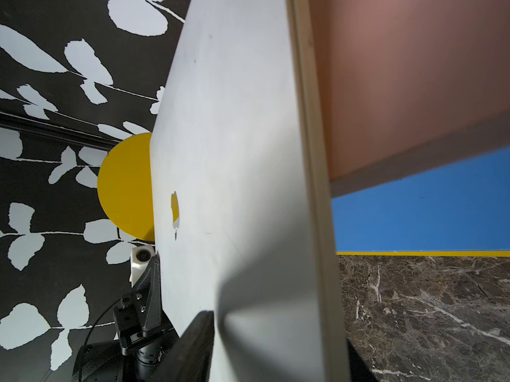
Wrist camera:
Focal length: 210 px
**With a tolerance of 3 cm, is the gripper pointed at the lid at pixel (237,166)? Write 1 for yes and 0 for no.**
0

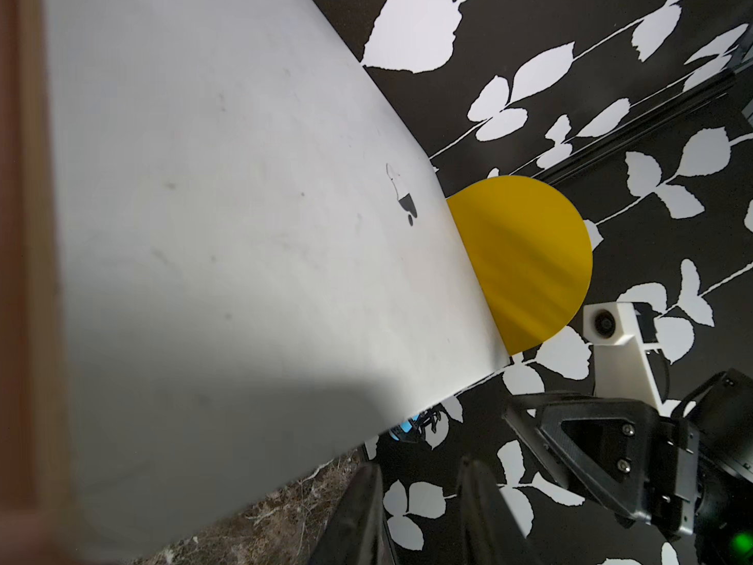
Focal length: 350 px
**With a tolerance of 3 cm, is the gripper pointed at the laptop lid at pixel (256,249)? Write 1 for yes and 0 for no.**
0

